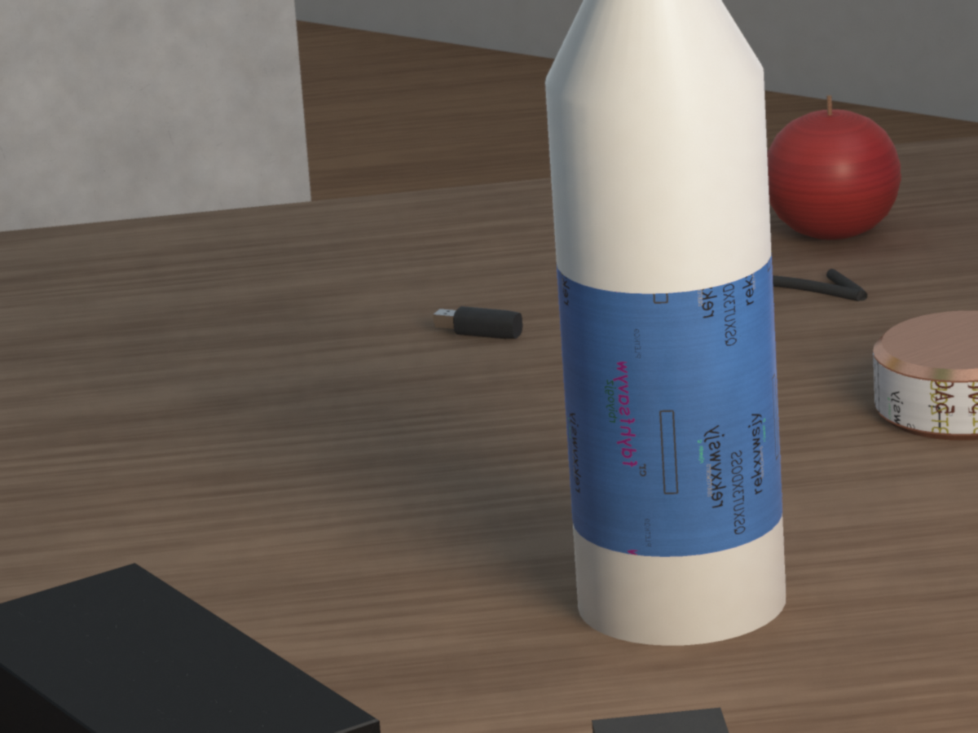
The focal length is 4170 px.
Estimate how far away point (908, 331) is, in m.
1.947
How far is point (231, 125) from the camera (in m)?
3.361
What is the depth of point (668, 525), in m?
1.701
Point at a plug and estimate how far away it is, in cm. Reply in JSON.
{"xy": [481, 322], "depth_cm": 207.0}
